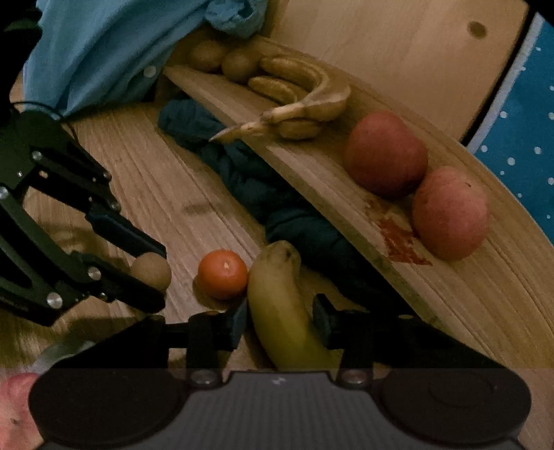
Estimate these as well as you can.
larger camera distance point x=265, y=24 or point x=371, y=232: point x=265, y=24
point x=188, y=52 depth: 28.7 centimeters
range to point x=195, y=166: 25.4 centimeters
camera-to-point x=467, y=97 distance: 15.2 centimeters
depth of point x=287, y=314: 13.4 centimeters
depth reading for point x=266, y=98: 26.1 centimeters
